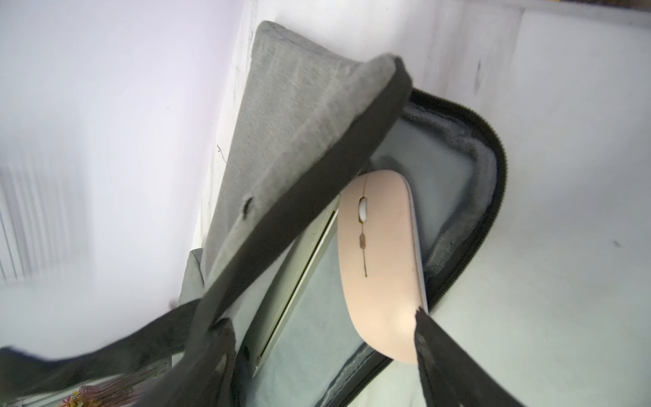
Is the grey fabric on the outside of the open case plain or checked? Plain
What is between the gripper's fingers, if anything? The lower end of a pink computer mouse
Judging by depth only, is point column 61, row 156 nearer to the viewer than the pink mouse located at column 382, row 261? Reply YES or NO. NO
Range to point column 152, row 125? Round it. about 0.46 metres
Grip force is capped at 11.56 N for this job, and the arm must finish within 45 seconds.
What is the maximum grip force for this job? 11.56 N
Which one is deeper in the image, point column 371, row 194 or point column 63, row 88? point column 63, row 88
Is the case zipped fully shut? No, it's open
